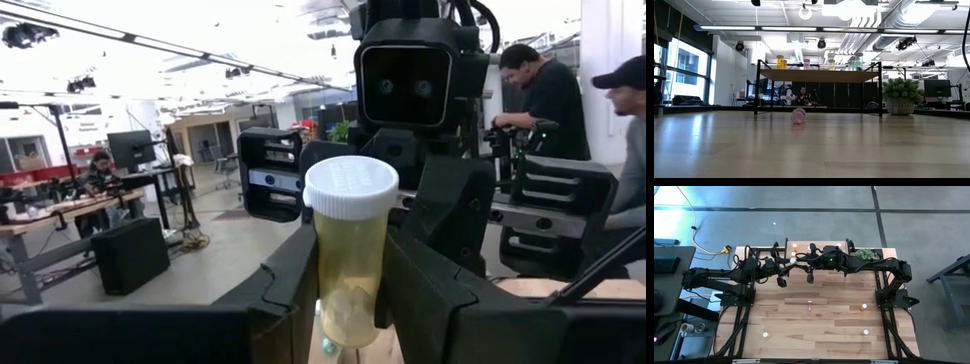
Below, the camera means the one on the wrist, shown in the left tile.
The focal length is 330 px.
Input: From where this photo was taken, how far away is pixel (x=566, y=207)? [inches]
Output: Estimated at 5.8 inches.
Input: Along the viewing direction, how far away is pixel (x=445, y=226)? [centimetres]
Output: 13.1 centimetres.
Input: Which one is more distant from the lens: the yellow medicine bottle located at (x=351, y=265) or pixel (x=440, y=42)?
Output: Pixel (x=440, y=42) is deeper.
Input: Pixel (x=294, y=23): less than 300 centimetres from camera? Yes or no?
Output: No
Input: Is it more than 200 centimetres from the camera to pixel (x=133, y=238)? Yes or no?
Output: Yes
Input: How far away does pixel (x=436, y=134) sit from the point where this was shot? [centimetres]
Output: Approximately 16.0 centimetres.
